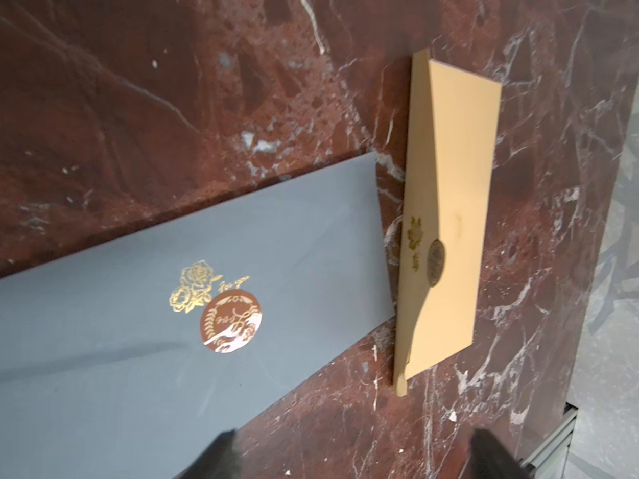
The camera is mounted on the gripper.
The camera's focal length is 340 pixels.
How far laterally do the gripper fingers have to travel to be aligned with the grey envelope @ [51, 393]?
Left: 11.2 cm.
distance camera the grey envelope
12.7 cm.
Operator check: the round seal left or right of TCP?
Left.
